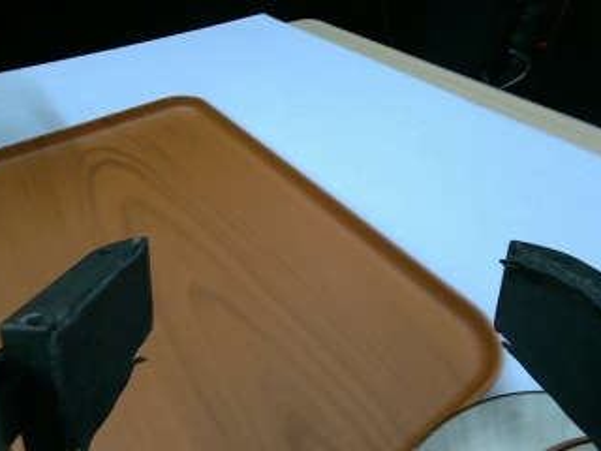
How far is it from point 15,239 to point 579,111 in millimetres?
1726

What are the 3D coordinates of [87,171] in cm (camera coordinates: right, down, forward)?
(-18.2, -4.6, 34.0)

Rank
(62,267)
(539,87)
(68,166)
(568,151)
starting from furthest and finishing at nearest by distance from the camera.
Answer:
(539,87) > (568,151) > (68,166) > (62,267)

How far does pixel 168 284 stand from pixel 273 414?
10.5cm

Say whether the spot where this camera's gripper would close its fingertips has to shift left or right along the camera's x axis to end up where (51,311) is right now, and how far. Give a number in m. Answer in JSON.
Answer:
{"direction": "left", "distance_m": 0.042}

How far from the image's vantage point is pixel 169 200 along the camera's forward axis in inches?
12.33

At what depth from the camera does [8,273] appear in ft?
0.846

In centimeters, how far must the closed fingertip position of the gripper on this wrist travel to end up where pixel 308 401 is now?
11.9

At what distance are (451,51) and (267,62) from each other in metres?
1.129

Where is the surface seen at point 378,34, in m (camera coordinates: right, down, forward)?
(0.269, -0.662, 1.426)

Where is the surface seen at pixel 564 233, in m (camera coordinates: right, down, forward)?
(0.186, 0.006, 0.295)

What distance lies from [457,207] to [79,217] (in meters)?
0.284

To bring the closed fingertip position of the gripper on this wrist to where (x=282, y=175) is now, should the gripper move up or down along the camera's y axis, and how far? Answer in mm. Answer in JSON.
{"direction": "up", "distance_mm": 47}

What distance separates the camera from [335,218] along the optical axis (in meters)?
0.297

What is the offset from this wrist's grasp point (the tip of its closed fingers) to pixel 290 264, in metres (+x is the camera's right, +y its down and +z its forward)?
(-0.011, 0.019, 0.154)

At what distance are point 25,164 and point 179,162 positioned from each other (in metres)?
0.137

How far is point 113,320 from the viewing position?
0.073 meters

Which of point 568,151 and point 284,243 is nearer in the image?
point 284,243

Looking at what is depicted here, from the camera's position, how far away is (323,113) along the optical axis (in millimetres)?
422

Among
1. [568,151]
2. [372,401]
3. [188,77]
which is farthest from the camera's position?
[188,77]

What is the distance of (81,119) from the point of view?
16.14 inches

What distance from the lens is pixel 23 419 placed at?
0.058 m

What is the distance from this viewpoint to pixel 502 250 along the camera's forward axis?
0.282 m

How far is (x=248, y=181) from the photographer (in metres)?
0.331

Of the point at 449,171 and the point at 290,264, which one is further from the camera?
the point at 449,171

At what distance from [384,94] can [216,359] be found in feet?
1.140

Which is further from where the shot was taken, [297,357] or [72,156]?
[72,156]
